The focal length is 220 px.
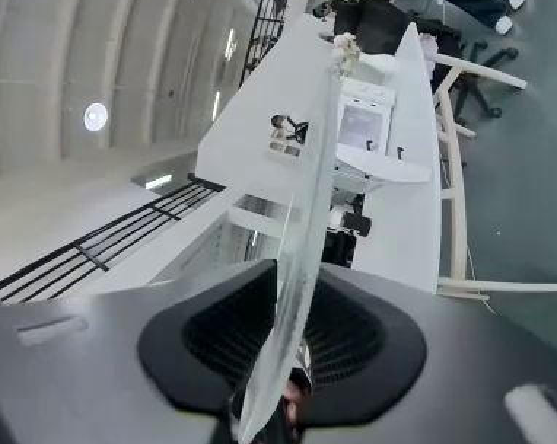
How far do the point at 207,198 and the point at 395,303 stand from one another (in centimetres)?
481.6

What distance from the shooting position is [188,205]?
425.3 cm

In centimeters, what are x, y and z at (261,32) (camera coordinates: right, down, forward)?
(-57.1, -523.1, 469.9)

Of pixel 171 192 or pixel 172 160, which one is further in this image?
pixel 172 160

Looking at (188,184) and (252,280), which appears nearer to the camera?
(252,280)

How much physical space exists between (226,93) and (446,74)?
262.20 inches

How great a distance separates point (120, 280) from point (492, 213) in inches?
134.22

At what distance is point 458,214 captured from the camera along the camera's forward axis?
73.2 cm

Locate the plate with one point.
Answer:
(302, 246)

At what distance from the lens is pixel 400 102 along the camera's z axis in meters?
0.730

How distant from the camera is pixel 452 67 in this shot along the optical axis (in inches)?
29.54

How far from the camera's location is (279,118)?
3562mm

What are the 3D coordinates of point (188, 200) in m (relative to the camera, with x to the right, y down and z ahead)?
(-1.846, -0.393, 4.419)

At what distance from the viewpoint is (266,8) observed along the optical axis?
425.0cm

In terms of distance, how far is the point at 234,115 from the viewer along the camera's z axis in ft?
13.185

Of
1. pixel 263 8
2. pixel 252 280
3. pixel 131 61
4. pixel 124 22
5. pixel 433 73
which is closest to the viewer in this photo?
pixel 252 280

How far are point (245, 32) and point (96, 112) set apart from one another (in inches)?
189.26

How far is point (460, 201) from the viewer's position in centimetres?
73.7
